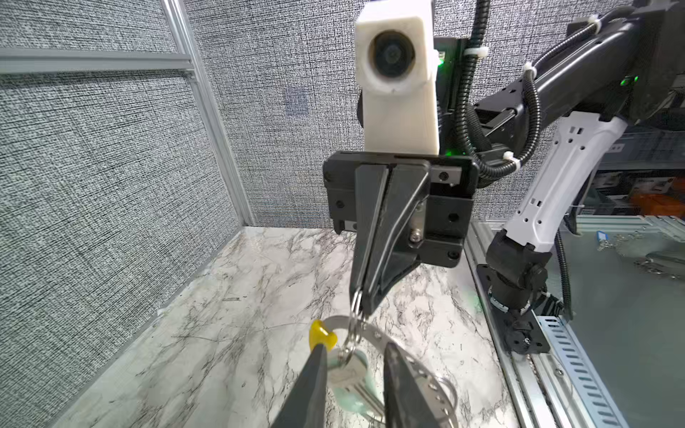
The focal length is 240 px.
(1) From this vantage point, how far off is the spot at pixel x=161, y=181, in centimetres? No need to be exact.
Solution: 60
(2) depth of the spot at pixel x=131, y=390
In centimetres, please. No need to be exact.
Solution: 41
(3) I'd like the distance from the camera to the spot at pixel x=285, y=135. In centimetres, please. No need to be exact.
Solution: 72
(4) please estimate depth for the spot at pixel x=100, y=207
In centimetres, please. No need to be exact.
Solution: 48
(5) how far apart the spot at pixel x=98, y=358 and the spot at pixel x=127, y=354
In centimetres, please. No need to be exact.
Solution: 5
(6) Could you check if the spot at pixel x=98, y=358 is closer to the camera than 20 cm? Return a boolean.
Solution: False
